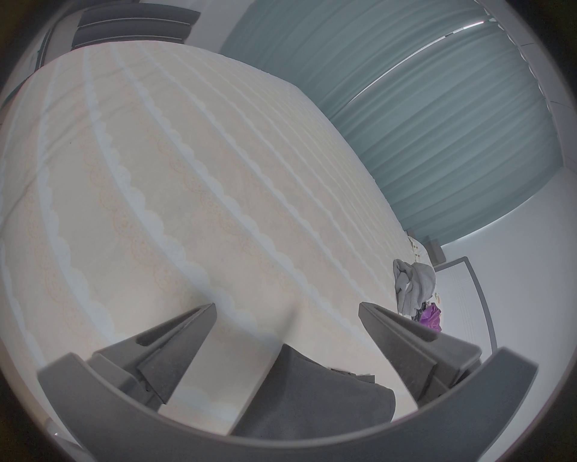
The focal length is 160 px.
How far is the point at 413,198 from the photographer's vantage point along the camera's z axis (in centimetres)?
121.6

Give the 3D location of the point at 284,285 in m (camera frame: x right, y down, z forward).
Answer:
(-0.004, 0.059, 0.165)

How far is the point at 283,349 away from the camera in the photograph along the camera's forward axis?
0.131m

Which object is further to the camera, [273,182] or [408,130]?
[408,130]

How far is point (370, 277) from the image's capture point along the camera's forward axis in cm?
31.3

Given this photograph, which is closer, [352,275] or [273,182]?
[273,182]

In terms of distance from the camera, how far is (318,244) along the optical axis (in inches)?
9.23

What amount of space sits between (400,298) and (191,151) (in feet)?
1.861

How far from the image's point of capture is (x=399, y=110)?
88.0 cm

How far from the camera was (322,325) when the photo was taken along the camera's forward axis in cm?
17.5

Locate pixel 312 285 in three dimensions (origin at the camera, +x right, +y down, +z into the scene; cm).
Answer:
(3.2, 6.9, 19.4)

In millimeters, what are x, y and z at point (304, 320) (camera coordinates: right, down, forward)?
(19, 101, 162)

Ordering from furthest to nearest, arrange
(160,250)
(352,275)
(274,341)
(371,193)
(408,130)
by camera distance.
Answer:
1. (408,130)
2. (371,193)
3. (352,275)
4. (274,341)
5. (160,250)

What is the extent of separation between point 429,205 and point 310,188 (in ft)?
5.214

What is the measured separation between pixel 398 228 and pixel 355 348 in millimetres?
957

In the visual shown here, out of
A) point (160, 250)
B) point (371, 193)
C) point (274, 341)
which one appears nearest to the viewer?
point (160, 250)

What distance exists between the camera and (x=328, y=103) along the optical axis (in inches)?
43.07

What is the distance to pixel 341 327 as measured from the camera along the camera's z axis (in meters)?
0.195

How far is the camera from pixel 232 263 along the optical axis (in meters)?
0.139

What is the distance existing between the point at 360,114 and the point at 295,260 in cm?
145.5

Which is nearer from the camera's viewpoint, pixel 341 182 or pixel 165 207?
pixel 165 207

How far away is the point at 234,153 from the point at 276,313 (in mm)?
207

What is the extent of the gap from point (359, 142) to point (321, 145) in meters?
1.009
